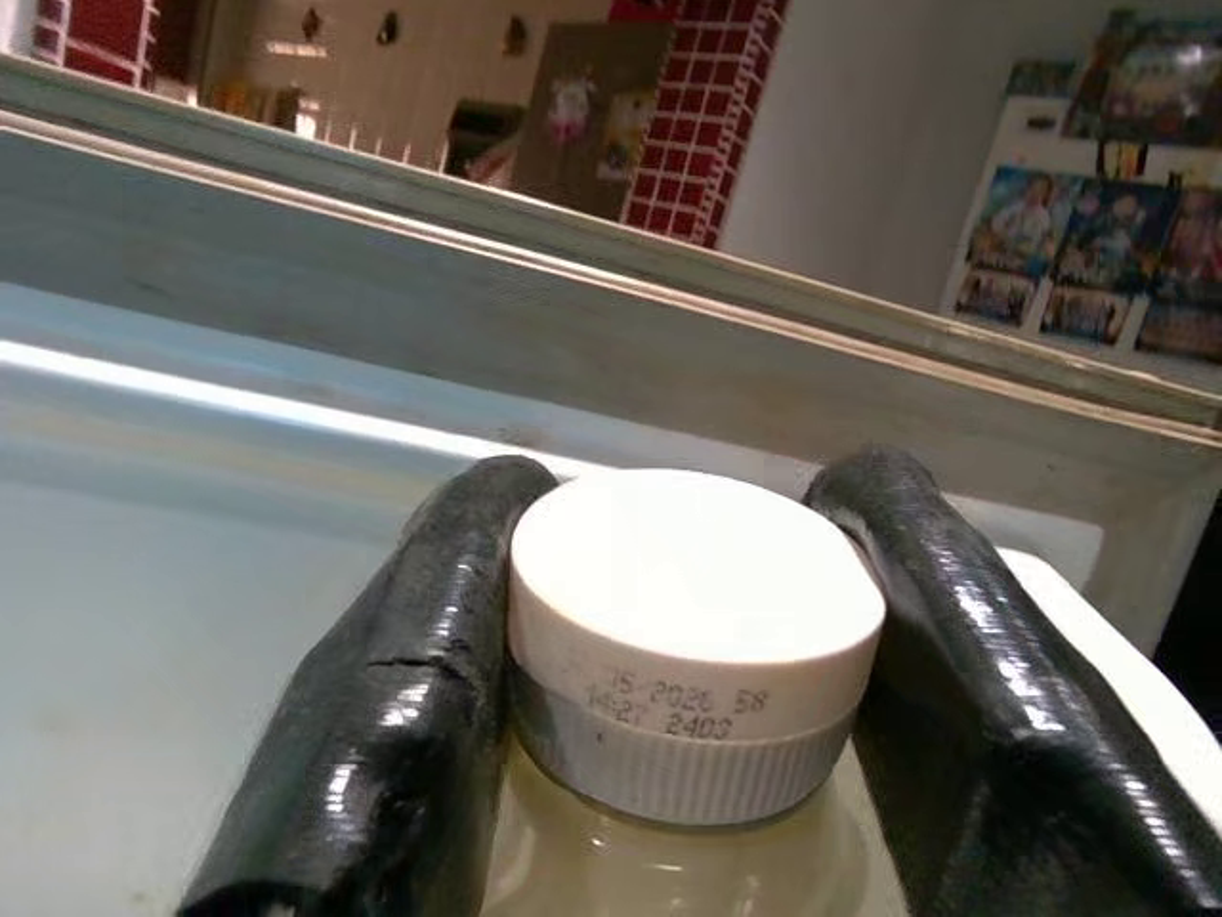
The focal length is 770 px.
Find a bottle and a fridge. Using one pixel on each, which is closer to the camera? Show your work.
Bottle: at (697, 616), depth ~ 6.5 cm
Fridge: at (270, 333), depth ~ 13.9 cm
Compare the depths: 6.5 < 13.9
Answer: bottle
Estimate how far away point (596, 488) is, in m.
0.090
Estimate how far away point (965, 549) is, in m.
0.070
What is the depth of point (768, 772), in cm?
6.5
